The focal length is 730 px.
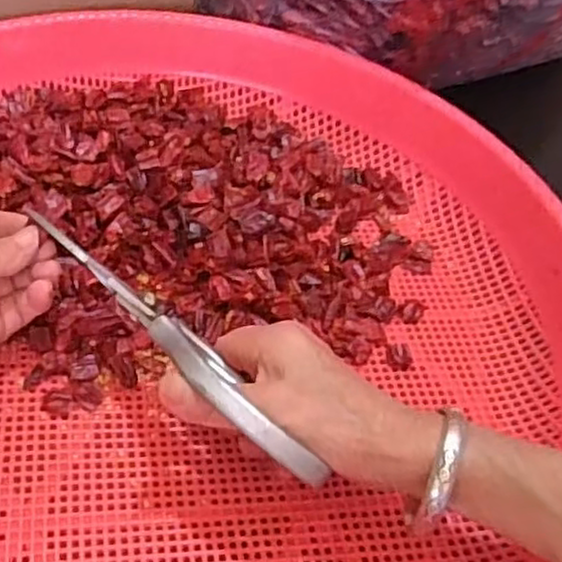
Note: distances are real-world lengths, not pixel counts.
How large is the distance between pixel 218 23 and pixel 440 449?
1.288 ft

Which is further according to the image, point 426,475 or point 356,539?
point 356,539

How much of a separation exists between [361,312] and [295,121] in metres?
0.189

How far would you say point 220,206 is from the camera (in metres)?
0.483

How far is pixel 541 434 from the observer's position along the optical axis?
16.95 inches

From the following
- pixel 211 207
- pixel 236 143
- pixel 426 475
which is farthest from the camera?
pixel 236 143

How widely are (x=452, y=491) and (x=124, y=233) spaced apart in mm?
252

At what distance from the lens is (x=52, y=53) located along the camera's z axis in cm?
55.0

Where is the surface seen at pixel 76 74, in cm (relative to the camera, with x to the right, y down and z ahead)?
(-16.3, -16.2, 56.6)

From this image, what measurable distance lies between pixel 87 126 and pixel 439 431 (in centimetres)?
32.1

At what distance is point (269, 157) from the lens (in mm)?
532

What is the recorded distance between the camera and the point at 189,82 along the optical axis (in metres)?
0.589

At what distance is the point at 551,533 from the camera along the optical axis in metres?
0.308

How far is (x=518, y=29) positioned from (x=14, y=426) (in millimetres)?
468

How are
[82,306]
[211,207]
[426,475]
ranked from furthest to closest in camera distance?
[211,207] > [82,306] > [426,475]

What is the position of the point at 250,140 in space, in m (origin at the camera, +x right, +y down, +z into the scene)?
(-0.026, -0.107, 0.563)

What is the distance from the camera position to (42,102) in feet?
1.783

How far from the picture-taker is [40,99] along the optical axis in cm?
55.2

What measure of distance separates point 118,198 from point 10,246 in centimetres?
11.5

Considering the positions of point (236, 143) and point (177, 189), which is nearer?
point (177, 189)

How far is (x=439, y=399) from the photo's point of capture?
44.7 centimetres

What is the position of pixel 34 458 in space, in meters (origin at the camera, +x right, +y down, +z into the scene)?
(-0.132, 0.095, 0.371)
